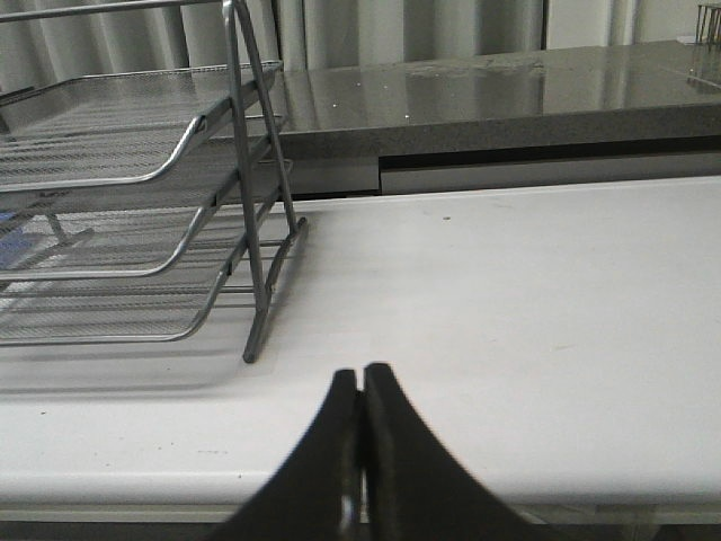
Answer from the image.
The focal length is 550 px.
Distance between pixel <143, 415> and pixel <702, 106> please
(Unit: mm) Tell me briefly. About 699 mm, straight-line.
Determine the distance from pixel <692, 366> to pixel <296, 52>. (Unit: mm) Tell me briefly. Approximately 1023 mm.
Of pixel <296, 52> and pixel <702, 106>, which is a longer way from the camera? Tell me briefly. Pixel <296, 52>, it's more distant.
